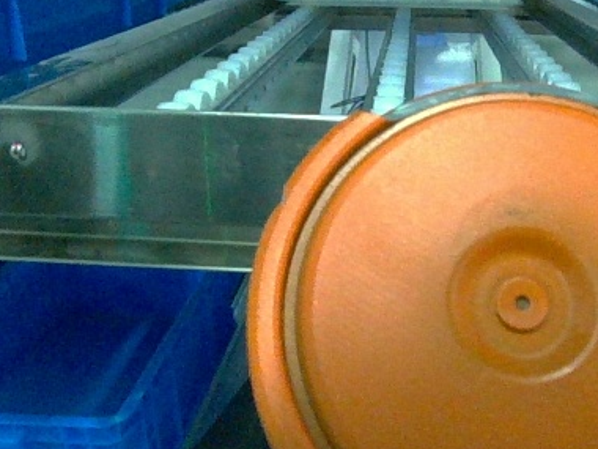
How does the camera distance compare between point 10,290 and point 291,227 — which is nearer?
point 291,227

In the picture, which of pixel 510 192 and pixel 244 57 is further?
pixel 244 57

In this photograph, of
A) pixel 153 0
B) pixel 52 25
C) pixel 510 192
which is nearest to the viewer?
pixel 510 192

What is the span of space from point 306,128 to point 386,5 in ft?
2.232

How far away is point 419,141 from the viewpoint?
65mm

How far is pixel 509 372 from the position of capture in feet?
0.217

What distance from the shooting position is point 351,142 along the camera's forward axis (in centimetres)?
6.7

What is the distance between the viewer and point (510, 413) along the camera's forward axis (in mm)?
66

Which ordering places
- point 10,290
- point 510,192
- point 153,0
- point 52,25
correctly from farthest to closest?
point 10,290, point 153,0, point 52,25, point 510,192

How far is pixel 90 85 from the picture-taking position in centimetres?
47.7

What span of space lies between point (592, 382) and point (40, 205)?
1.203ft

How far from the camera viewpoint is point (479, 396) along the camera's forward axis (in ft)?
0.218

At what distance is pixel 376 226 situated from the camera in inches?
2.60

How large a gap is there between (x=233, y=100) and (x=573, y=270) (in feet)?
1.634

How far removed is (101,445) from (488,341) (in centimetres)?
69.9

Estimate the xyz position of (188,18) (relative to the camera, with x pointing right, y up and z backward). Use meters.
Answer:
(-0.120, 0.226, -0.698)

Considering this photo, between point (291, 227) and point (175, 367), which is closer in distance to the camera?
point (291, 227)

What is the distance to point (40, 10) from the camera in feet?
1.754

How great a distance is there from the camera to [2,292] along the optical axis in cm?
99.7

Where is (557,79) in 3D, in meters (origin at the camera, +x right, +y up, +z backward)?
(0.224, 0.125, -0.519)

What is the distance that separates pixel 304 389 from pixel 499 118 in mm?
35

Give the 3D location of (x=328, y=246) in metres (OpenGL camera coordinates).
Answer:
(0.003, -0.002, -0.066)

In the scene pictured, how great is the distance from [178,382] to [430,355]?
2.681 ft
